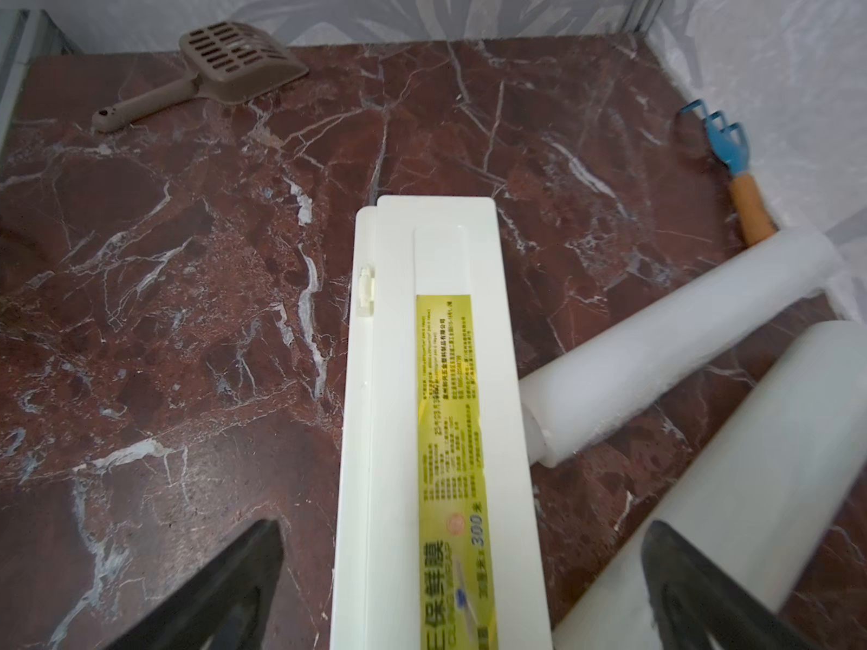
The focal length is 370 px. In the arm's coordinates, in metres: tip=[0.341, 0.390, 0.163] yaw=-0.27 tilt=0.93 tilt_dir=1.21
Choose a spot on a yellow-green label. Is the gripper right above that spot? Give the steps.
Yellow-green label: at (456, 592)
Where the gripper would land: (440, 530)
Error right in the image ≈ 0.008 m
Error up in the image ≈ -0.021 m
Image right, in the arm's axes = (cos(yaw), sin(yaw)) = (cos(-0.27), sin(-0.27)) = (0.964, -0.267)
Image up, in the arm's axes = (-sin(yaw), cos(yaw)) = (0.267, 0.964)
Move = error right * image right + error up * image up = 0.008 * (0.964, -0.267) + (-0.021) * (0.267, 0.964) = (0.002, -0.022) m
Target = tip + move = (0.341, 0.390) + (0.002, -0.022) = (0.343, 0.368) m
Distance to move = sqrt(0.002^2 + (-0.022)^2) = 0.022 m
Lined up (within 0.02 m)? 0.022 >= 0.02, so no
